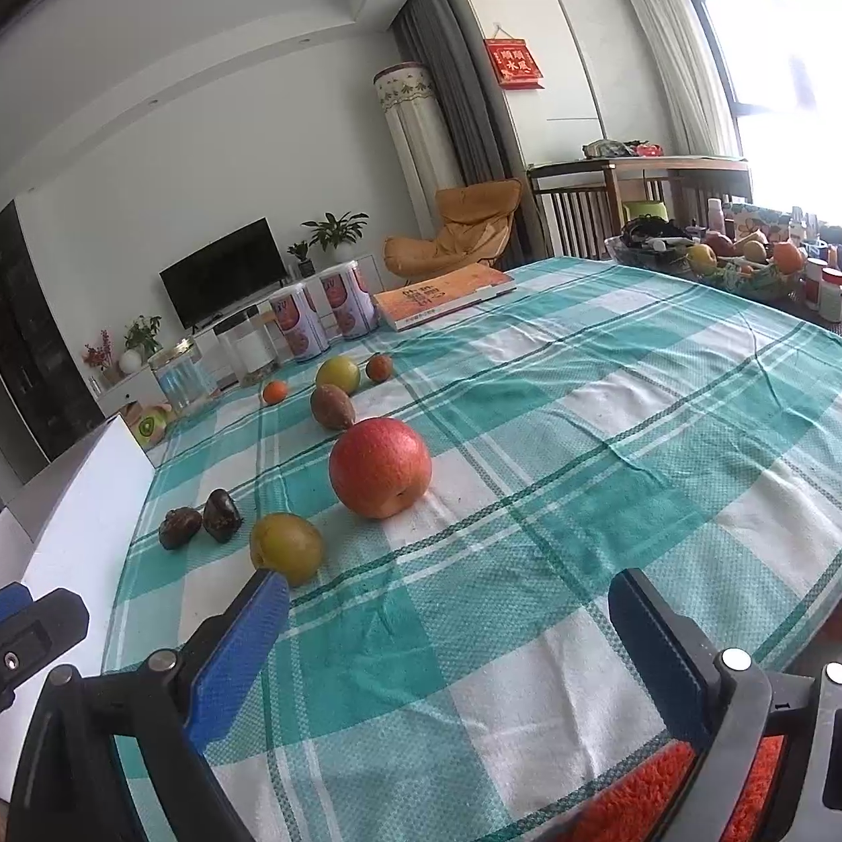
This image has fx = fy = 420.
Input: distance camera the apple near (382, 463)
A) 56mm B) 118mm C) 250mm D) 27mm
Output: C
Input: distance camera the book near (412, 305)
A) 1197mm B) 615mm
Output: B
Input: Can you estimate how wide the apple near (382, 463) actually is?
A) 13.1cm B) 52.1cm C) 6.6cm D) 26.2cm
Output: C
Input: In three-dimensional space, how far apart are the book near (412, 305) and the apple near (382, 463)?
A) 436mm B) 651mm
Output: A
